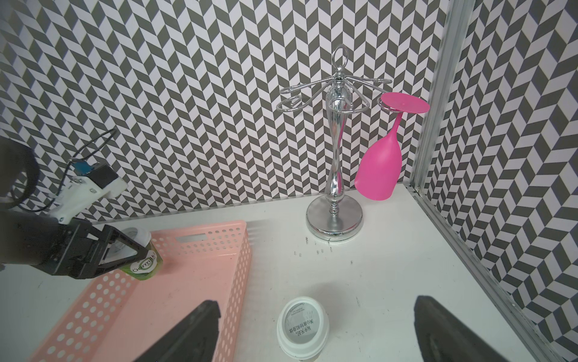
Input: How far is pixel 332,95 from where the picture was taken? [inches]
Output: 14.2 inches.
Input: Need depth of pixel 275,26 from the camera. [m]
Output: 0.400 meters.
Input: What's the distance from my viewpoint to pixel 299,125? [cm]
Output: 51.1 centimeters.
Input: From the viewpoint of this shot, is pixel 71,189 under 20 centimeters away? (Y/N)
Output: N.
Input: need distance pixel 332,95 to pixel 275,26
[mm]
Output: 185 millimeters.
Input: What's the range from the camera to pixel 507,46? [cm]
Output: 35.0 centimeters.
